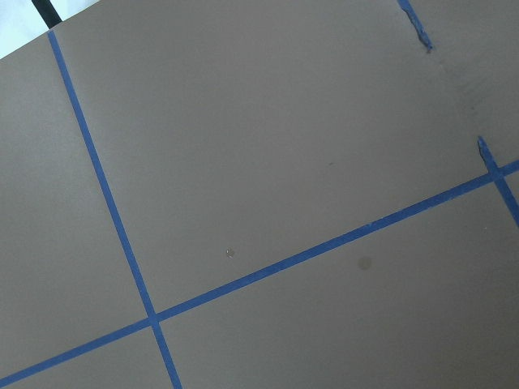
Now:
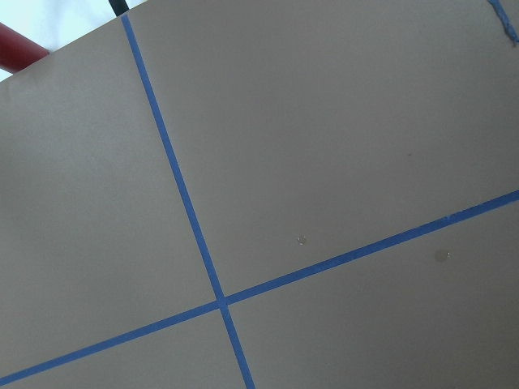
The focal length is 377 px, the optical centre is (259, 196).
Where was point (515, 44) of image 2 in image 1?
[429, 50]
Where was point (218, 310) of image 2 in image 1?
[149, 328]
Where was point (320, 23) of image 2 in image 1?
[242, 35]
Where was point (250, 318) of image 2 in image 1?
[181, 334]
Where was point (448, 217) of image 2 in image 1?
[369, 225]
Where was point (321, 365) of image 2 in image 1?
[252, 378]
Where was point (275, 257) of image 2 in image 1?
[204, 271]
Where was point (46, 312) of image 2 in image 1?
out of view
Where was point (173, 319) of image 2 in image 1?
[105, 339]
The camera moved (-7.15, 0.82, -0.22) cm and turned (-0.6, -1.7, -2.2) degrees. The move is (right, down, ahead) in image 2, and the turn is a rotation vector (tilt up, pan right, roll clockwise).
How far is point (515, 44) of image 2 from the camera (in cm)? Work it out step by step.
Match in image 1: (429, 50)
Lens distortion: small
Corrected for the turn = (429, 50) rotated by (0.6, 1.7, 2.2) degrees = (449, 50)
Shift in x = 449 - 515 = -66 px
Pixels from centre = 449 - 259 = 190 px
Depth = (focal length * move right - pixels from centre * move ahead) / shift = (377 * (-7.15) - 190 * (-0.22)) / (-66) = (-2695.55 - (-41.8)) / (-66) = -2653.75 / (-66) = 40.2 cm
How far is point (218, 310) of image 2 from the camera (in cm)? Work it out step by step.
Match in image 1: (149, 328)
Lens distortion: small
Corrected for the turn = (149, 328) rotated by (0.6, 1.7, 2.2) degrees = (157, 318)
Shift in x = 157 - 218 = -61 px
Pixels from centre = 157 - 259 = -102 px
Depth = (focal length * move right - pixels from centre * move ahead) / shift = (377 * (-7.15) - (-102) * (-0.22)) / (-61) = (-2695.55 - 22.44) / (-61) = -2717.99 / (-61) = 44.6 cm
